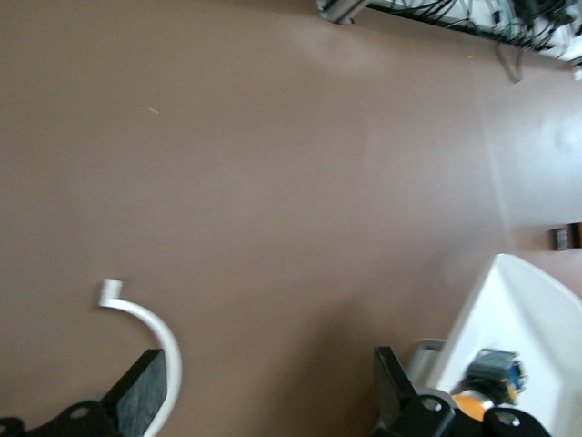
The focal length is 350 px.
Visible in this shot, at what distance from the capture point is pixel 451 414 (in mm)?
100

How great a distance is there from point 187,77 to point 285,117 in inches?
5.66

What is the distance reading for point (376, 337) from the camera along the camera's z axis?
21.92 inches

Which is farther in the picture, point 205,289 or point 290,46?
point 290,46

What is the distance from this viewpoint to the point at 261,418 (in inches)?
17.01

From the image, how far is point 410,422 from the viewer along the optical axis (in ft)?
0.315

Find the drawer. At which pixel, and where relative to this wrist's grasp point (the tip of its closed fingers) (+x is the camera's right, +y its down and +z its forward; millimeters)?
(519, 309), offset (320, 58, 315)

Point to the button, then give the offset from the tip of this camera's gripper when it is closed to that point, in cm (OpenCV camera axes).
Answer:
(491, 378), offset (23.6, 11.5, 23.4)

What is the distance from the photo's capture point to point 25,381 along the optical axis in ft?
1.018

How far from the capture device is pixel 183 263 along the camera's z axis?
0.400 m

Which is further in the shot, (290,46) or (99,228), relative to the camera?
(290,46)

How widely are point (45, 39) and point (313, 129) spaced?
1.100 ft

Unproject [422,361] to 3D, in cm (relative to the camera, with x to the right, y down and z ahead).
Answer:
(21.1, 22.8, 57.5)

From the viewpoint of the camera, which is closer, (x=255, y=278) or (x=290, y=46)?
(x=255, y=278)

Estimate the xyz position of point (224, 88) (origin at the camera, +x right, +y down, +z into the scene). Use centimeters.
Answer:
(-9.0, -17.3, 45.4)

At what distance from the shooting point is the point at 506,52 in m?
0.953

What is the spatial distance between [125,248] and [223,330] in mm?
145

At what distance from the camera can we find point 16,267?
316 mm

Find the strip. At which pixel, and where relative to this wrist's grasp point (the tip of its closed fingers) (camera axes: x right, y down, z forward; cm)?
[149,324], offset (-13.9, 4.3, 19.8)

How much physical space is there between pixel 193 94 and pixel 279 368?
361mm
